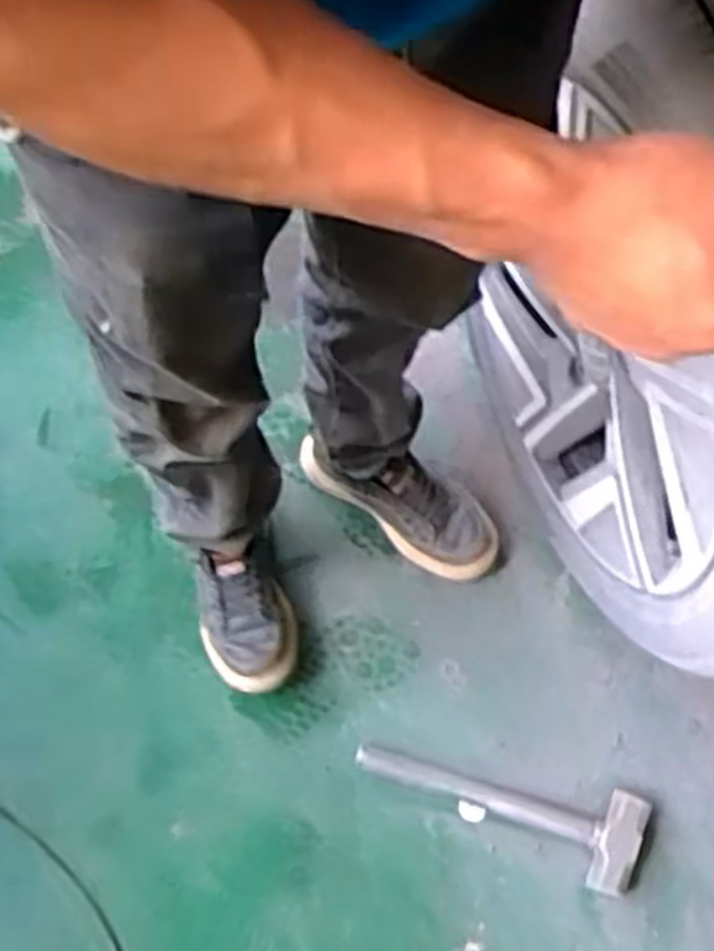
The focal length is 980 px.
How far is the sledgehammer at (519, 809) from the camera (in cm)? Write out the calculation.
Edge pixels: (363, 745), (633, 880)
True span across the view ≈ 32.5 cm
Span in pixels = √((633 - 363)² + (880 - 745)²) = 302 px
Depth = focal length · true span / span in pixels = 980 · 32.5 / 302 = 105.5 cm
